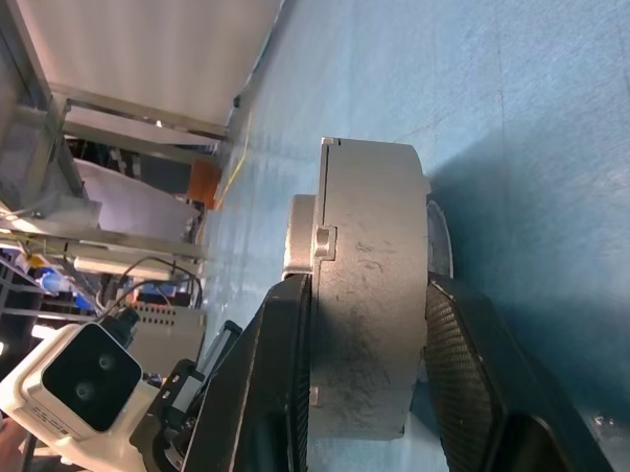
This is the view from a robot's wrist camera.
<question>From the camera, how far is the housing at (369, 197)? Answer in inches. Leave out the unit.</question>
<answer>3.8</answer>
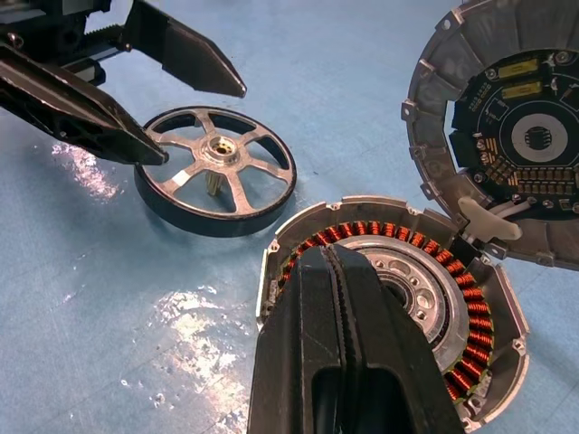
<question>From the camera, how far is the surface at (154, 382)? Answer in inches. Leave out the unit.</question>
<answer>5.5</answer>
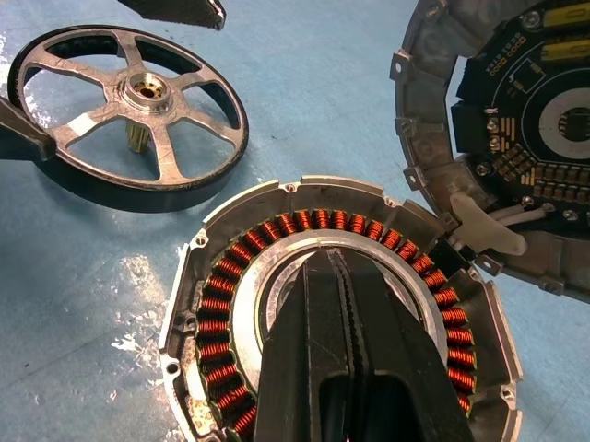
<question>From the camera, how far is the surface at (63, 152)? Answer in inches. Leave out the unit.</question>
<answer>4.7</answer>
